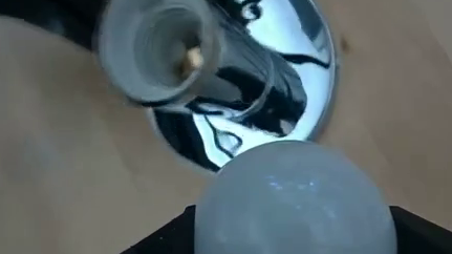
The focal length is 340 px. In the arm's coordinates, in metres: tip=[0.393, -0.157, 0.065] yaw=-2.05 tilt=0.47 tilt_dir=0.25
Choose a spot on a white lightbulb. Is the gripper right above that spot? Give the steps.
White lightbulb: pixel (289, 230)
Going straight down, the gripper lands at: (294, 217)
Error right in the picture ≈ 0.006 m
Error up in the picture ≈ 0.002 m
Picture right, in the arm's axes = (cos(yaw), sin(yaw)) = (cos(-2.05), sin(-2.05)) = (-0.461, -0.887)
Picture up, in the arm's axes = (-sin(yaw), cos(yaw)) = (0.887, -0.461)
Move = error right × picture right + error up × picture up = 0.006 × (-0.461, -0.887) + 0.002 × (0.887, -0.461) = (-0.001, -0.006) m
New position = tip + move = (0.393, -0.157) + (-0.001, -0.006) = (0.392, -0.163) m
Distance to move = √((-0.001)² + (-0.006)²) = 0.006 m
Lined up (within 0.02 m)? 0.006 < 0.02, so yes
